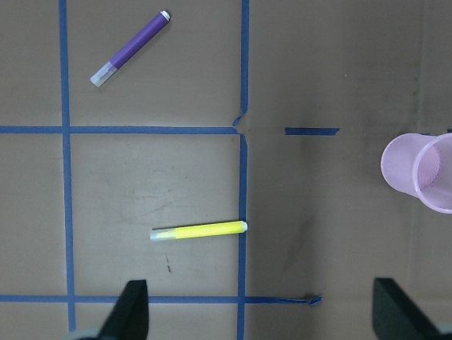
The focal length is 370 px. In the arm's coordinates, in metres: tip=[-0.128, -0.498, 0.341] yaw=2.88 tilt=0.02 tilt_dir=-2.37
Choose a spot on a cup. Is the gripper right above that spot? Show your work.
Cup: pixel (440, 169)
Where the gripper would land: (240, 170)
Error right in the image ≈ 0.270 m
Error up in the image ≈ 0.000 m
Image right, in the arm's axes = (cos(yaw), sin(yaw)) = (cos(2.88), sin(2.88)) = (-0.966, 0.259)
Image up, in the arm's axes = (-sin(yaw), cos(yaw)) = (-0.259, -0.966)
Move = error right · image right + error up · image up = 0.270 · (-0.966, 0.259) + 0.000 · (-0.259, -0.966) = (-0.261, 0.070) m
Target = tip + move = (-0.128, -0.498) + (-0.261, 0.070) = (-0.389, -0.428) m
Length of the move = √((-0.261)² + 0.070²) = 0.270 m
Lined up (within 0.02 m)? 0.270 ≥ 0.02, so no
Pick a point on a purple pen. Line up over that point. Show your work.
Purple pen: pixel (162, 18)
Where the gripper would land: (240, 170)
Error right in the image ≈ -0.099 m
Error up in the image ≈ 0.201 m
Image right, in the arm's axes = (cos(yaw), sin(yaw)) = (cos(2.88), sin(2.88)) = (-0.966, 0.259)
Image up, in the arm's axes = (-sin(yaw), cos(yaw)) = (-0.259, -0.966)
Move = error right · image right + error up · image up = -0.099 · (-0.966, 0.259) + 0.201 · (-0.259, -0.966) = (0.044, -0.220) m
Target = tip + move = (-0.128, -0.498) + (0.044, -0.220) = (-0.084, -0.718) m
Length of the move = √(0.044² + (-0.220)²) = 0.224 m
Lined up already (within 0.02 m)? 0.224 ≥ 0.02, so no
